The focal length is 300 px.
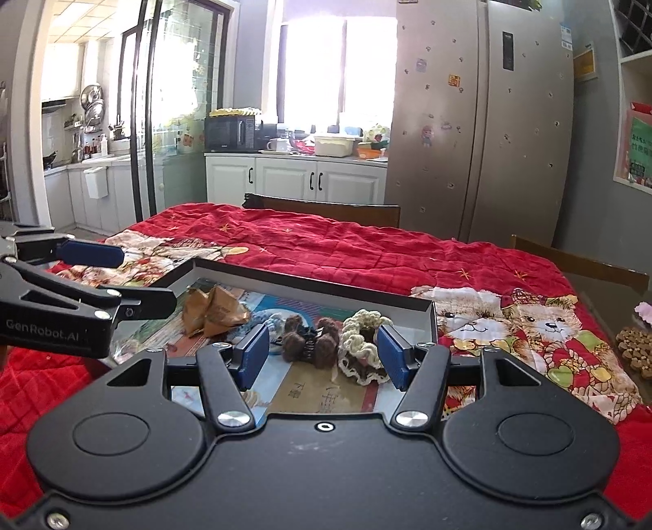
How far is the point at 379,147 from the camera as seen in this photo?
1.846 meters

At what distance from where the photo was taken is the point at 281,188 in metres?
1.968

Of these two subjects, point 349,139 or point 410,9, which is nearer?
point 410,9

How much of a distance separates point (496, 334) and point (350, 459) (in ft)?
1.158

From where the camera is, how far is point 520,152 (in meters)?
1.129

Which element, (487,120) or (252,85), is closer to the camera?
(487,120)

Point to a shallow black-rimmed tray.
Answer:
[326, 284]

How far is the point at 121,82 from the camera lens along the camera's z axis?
8.647ft

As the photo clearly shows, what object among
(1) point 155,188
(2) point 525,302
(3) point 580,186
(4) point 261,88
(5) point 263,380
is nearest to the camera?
(5) point 263,380

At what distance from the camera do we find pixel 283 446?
0.048 m

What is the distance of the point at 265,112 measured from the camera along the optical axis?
7.203 feet

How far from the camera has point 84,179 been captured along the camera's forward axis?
2432 mm

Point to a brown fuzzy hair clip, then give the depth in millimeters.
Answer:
(312,338), 274 millimeters

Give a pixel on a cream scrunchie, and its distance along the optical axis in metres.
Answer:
(360, 340), 0.257 metres

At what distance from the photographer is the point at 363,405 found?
0.754 feet

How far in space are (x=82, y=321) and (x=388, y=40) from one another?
239.9 centimetres

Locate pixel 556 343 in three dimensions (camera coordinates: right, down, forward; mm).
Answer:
(296, 111, 293)

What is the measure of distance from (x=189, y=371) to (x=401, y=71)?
1.462 m

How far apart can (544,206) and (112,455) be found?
160.6 centimetres

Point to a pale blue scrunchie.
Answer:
(269,322)

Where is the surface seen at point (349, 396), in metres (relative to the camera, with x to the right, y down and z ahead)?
(0.022, 0.118, 0.239)
